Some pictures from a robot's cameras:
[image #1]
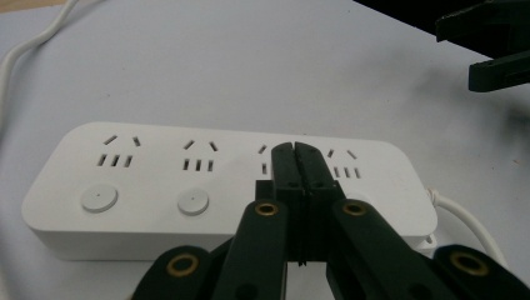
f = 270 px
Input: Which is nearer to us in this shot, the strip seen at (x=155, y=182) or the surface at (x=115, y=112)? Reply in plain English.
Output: Looking at the strip seen at (x=155, y=182) and the surface at (x=115, y=112), what sits nearer the lens is the strip seen at (x=155, y=182).
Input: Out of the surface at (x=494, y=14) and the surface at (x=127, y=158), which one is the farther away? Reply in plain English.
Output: In terms of distance to the camera, between the surface at (x=494, y=14) and the surface at (x=127, y=158) the larger belongs to the surface at (x=494, y=14).
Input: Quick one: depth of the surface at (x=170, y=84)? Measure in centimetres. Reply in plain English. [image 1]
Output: The distance from the camera to the surface at (x=170, y=84) is 23.3 centimetres.
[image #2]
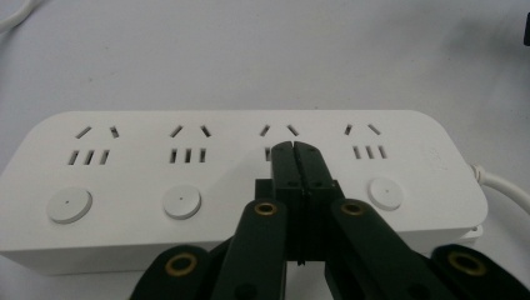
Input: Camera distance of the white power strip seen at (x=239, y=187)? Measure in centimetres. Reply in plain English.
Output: From where the picture was taken, the white power strip seen at (x=239, y=187) is about 11.2 centimetres away.
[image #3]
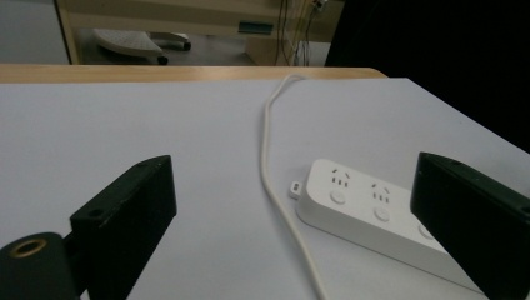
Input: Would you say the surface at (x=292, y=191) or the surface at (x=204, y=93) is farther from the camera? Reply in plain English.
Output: Of the surface at (x=292, y=191) and the surface at (x=204, y=93), the one sitting further away is the surface at (x=204, y=93).
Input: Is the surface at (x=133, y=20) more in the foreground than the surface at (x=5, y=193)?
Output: No
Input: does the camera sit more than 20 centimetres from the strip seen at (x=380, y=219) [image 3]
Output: Yes
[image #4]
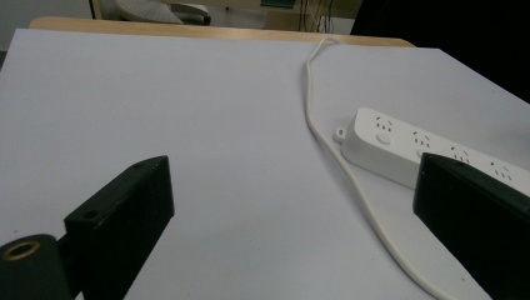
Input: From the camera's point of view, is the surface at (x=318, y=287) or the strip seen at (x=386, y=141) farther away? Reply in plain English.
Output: Of the pair the strip seen at (x=386, y=141) and the surface at (x=318, y=287), the one farther out is the strip seen at (x=386, y=141).
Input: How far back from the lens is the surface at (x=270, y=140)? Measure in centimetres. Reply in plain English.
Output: The surface at (x=270, y=140) is at a depth of 27.5 centimetres.
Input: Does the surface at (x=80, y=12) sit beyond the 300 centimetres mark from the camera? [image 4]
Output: No
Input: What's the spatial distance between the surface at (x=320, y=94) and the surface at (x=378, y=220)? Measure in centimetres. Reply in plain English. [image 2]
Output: The Euclidean distance from the surface at (x=320, y=94) to the surface at (x=378, y=220) measures 14.1 centimetres.
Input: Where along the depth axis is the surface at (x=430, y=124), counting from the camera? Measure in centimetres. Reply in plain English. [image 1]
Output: The z-distance from the camera to the surface at (x=430, y=124) is 25.2 centimetres.
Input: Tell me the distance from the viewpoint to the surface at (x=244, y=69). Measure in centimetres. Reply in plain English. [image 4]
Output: Measured from the camera, the surface at (x=244, y=69) is 37.0 centimetres away.
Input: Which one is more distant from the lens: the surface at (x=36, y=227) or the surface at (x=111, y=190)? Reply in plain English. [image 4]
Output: Of the surface at (x=36, y=227) and the surface at (x=111, y=190), the one with the larger depth is the surface at (x=36, y=227).
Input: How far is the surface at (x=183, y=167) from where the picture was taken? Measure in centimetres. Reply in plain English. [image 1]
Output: Seen from the camera, the surface at (x=183, y=167) lies at a depth of 14.1 centimetres.
